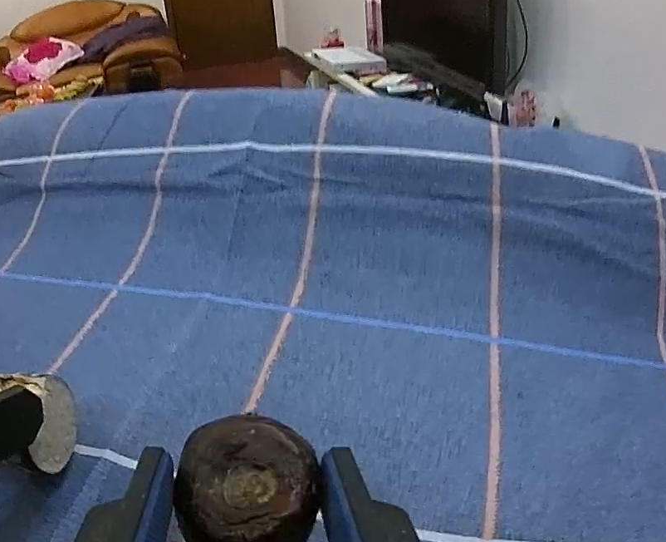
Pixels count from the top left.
Query: Of pixel <432, 459> and pixel <14, 170>, which has the smaller depth?
Result: pixel <432, 459>
Query: Give me the range from the camera to pixel <499, 435>. Answer in inches. Round it.
Result: around 7 inches
Query: Which is more close to camera, pixel <145, 167> or pixel <52, 470>?
Result: pixel <52, 470>
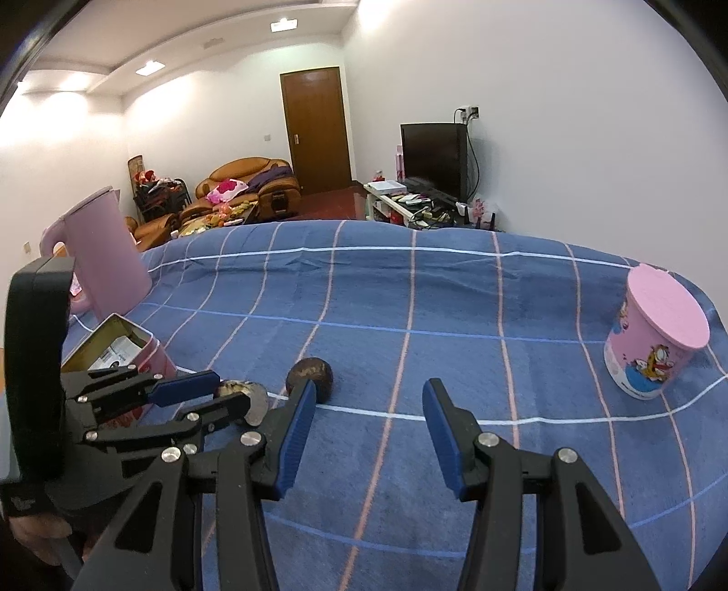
Query: Of pixel <426, 134> and pixel <534, 463>, which has the smaller depth?
Result: pixel <534, 463>
Query: Give me the range from the camera to pixel <265, 166>. Answer in inches. Round it.
Result: around 129 inches
Query: Which is more close to camera, pixel <142, 230> or pixel <268, 119>?
Result: pixel <142, 230>
